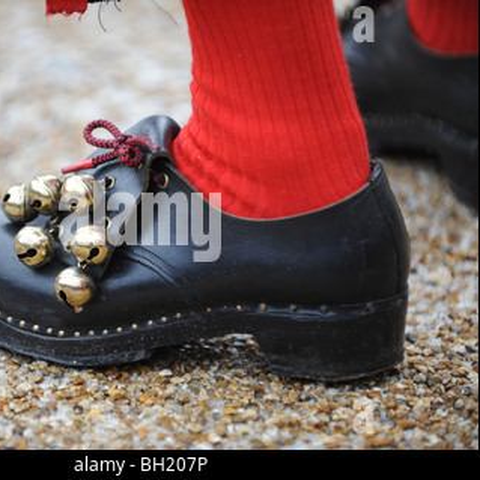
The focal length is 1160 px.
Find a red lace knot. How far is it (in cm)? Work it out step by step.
Pixel: (115, 145)
Edges: (62, 169), (157, 145)
Span in the image = sqrt((157 - 62)**2 + (169 - 145)**2) = 98 px
Actual span ~ 5.9 cm
Depth = focal length * actual span / span in the image = 1160 * 5.9 / 98 = 69.8 cm
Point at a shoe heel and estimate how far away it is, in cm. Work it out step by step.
Pixel: (334, 340)
Edges: (262, 348), (404, 334)
Span in the image = sqrt((404 - 262)**2 + (348 - 334)**2) = 143 px
Actual span ~ 8.3 cm
Depth = focal length * actual span / span in the image = 1160 * 8.3 / 143 = 67.3 cm
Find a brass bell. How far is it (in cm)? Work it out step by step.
Pixel: (89, 246)
Edges: (66, 244), (107, 246)
Span in the image = sqrt((107 - 66)**2 + (246 - 244)**2) = 41 px
Actual span ~ 2.4 cm
Depth = focal length * actual span / span in the image = 1160 * 2.4 / 41 = 67.9 cm
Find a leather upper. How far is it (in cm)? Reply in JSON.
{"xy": [172, 270], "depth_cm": 68.6}
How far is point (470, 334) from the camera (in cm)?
77.1
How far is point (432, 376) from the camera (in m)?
0.700
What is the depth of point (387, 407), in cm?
66.8
